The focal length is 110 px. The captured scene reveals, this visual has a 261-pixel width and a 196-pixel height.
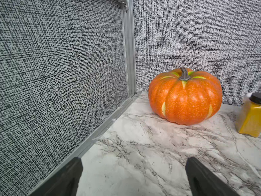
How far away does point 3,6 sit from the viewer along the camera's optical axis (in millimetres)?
183

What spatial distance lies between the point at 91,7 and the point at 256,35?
1.709 ft

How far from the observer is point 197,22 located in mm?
398

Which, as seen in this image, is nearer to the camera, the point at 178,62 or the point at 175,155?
the point at 175,155

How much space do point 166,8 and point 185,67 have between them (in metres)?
0.224

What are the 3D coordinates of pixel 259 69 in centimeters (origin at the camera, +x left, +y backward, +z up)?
(-45.0, -37.6, 9.2)

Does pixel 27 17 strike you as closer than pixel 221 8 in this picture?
Yes

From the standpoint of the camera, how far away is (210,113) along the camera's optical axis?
289 mm

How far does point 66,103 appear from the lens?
0.990ft

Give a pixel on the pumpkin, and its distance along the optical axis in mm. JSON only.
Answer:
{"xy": [185, 99], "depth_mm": 282}

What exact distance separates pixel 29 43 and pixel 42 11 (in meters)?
0.068

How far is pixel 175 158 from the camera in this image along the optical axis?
9.88 inches

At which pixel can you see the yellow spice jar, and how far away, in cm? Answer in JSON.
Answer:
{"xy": [254, 117], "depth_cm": 26.7}

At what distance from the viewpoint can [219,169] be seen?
0.224 meters

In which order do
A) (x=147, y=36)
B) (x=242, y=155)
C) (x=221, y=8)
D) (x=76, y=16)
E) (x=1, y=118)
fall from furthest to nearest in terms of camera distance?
1. (x=147, y=36)
2. (x=221, y=8)
3. (x=76, y=16)
4. (x=242, y=155)
5. (x=1, y=118)

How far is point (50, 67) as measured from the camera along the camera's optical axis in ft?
0.834

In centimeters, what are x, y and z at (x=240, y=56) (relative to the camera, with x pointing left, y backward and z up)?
(-38.9, -38.4, 13.8)

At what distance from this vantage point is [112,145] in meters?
0.292

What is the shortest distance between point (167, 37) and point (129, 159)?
1.471ft
